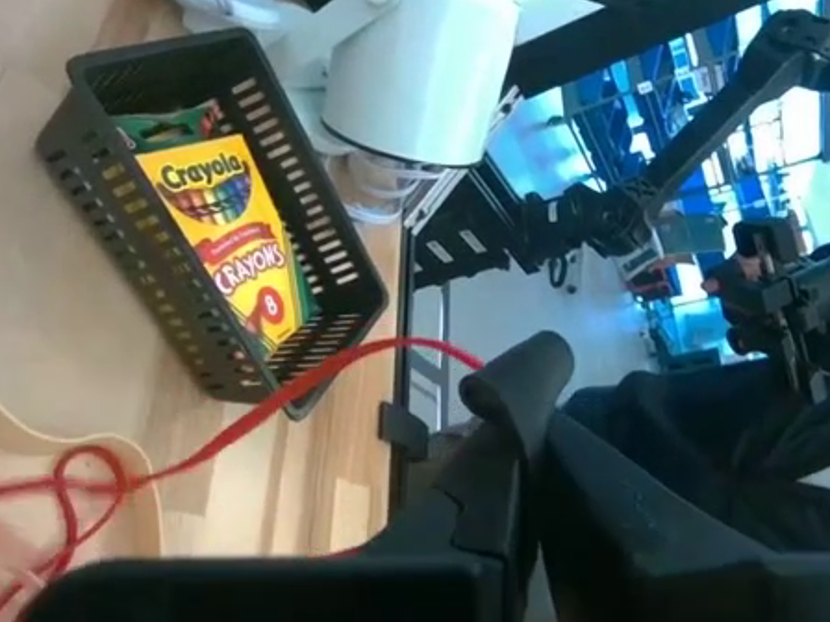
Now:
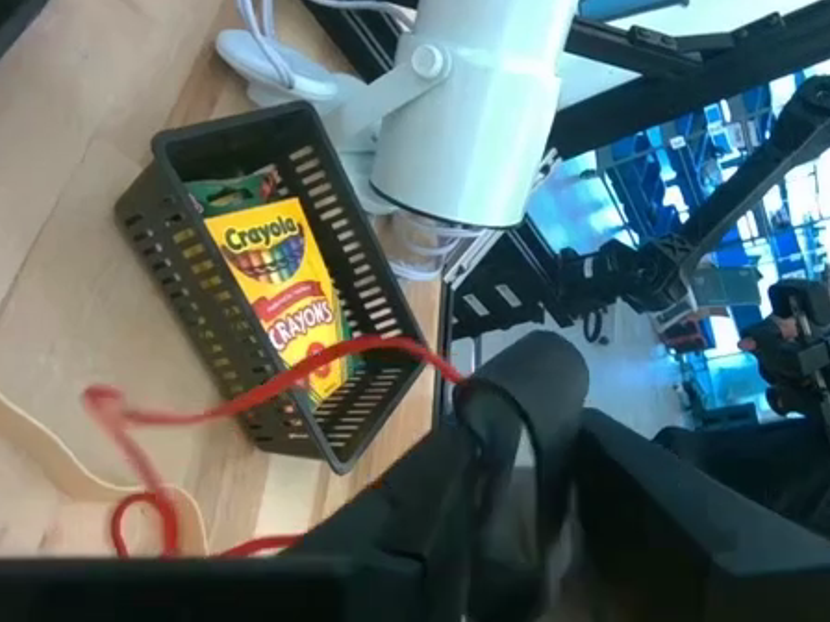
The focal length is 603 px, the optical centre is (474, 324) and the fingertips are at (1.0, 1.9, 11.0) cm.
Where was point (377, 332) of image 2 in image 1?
[332, 276]
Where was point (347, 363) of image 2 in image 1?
[301, 309]
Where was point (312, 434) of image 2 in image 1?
[264, 380]
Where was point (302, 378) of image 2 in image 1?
[253, 323]
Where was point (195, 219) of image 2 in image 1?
[126, 155]
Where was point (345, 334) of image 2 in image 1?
[299, 278]
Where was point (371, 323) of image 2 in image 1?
[326, 267]
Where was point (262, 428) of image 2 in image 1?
[212, 376]
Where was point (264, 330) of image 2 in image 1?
[209, 274]
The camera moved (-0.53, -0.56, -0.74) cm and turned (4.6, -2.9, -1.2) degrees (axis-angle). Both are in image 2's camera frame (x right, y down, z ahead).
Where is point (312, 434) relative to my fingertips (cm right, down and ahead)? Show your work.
In image 1: (264, 380)
Lens distortion: small
With the camera's turn undone = (264, 380) rotated by (-4.6, 2.9, 1.2) degrees = (294, 424)
Shift in x = 294 - 312 = -18 px
Pixels from centre = 294 - 474 = -180 px
Depth = (focal length * move right - pixels from centre * move ahead) / shift = (603 * (-0.53) - (-180) * (-0.74)) / (-18) = (-319.59 - 133.2) / (-18) = -452.79 / (-18) = 25.2 cm
Right of the camera = (x - centre x) * depth / focal length = (312 - 474) * 25.2 / 603 = -6.8 cm
Down from the camera = (y - centre y) * depth / focal length = (434 - 324) * 25.2 / 603 = 4.6 cm
From the fingertips = (right, down, depth) - fingertips = (-6.8, 4.6, 25.2) - (1.0, 1.9, 11.0) = (-7.8, 2.7, 14.2) cm
Would the fingertips close on that exact spot? no
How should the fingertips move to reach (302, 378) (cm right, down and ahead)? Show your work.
In image 1: (253, 323)
Lens distortion: small, but the shift is too small to rely on once the turn is undone
Depth by eye ~ 27.9 cm
Right of the camera = (x - centre x) * depth / focal length = (302 - 474) * 27.9 / 603 = -8.0 cm
Down from the camera = (y - centre y) * depth / focal length = (378 - 324) * 27.9 / 603 = 2.5 cm
From the fingertips = (right, down, depth) - fingertips = (-8.0, 2.5, 27.9) - (1.0, 1.9, 11.0) = (-9.0, 0.6, 16.9) cm
Would the fingertips close on that exact spot? no
